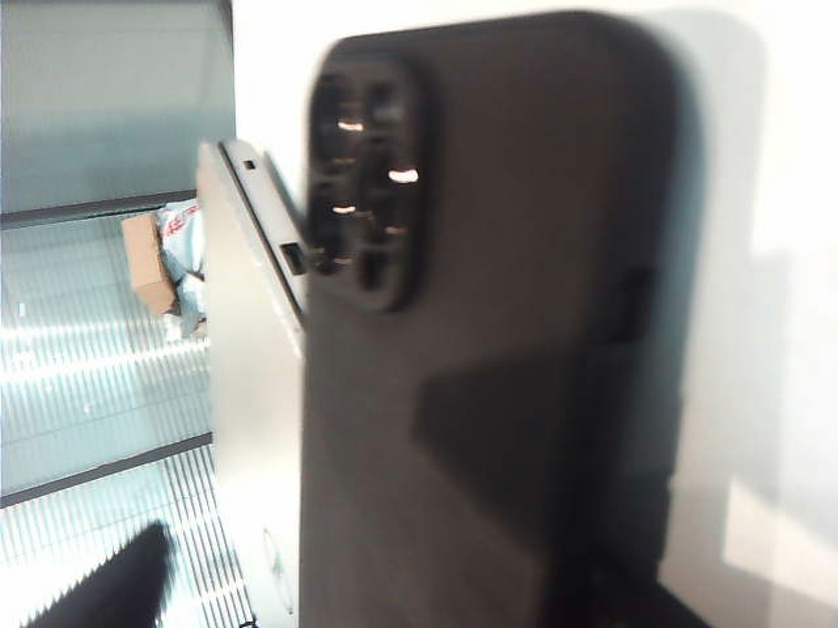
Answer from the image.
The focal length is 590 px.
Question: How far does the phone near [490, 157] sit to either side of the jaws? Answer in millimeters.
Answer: Right: 17 mm

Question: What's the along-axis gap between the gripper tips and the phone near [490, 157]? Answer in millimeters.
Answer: 16 mm

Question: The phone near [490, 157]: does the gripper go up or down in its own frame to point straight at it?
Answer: Up

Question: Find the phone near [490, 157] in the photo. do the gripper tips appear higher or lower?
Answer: Lower

